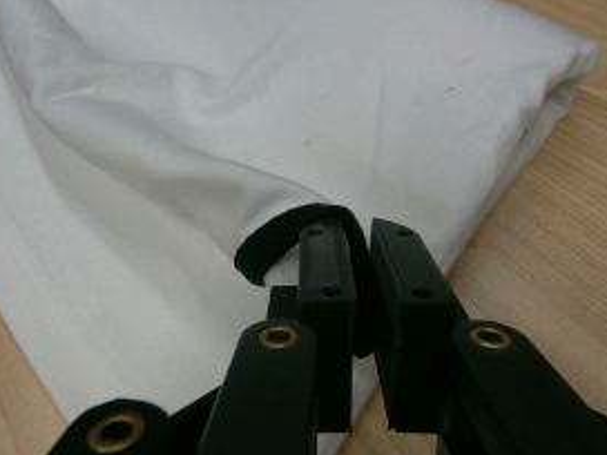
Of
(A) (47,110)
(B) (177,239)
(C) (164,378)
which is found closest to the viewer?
(C) (164,378)

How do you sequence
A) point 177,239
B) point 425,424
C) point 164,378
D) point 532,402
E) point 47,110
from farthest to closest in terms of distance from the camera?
point 47,110 > point 177,239 > point 164,378 > point 425,424 > point 532,402

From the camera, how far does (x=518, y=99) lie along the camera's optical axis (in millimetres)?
157

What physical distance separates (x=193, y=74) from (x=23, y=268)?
9.4 cm

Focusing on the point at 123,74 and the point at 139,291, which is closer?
the point at 139,291

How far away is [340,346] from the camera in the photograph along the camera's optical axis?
0.08m

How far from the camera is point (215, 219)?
14.7 cm

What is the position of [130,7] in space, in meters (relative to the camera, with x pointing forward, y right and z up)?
(0.217, -0.077, 0.099)

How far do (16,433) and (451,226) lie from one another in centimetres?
13.8

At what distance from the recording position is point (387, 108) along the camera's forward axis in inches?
6.82

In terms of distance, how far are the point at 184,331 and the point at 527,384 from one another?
105 mm

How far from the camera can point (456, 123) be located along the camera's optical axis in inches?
6.46

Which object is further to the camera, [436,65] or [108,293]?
[436,65]

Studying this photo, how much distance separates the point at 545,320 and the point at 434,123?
0.07 metres

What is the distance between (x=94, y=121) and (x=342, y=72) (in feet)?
0.31

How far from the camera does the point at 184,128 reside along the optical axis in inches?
7.15

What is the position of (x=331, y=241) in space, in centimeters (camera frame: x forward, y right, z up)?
(9.6, 0.6, -0.3)

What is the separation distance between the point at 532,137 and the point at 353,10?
0.09 meters

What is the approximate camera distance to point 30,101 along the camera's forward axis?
0.616ft

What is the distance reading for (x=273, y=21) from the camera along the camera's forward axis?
0.659 feet

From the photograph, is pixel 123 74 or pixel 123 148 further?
pixel 123 74

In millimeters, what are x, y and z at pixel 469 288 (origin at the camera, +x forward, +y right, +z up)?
(143, 49, -18)

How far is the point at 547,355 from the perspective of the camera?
0.13 metres
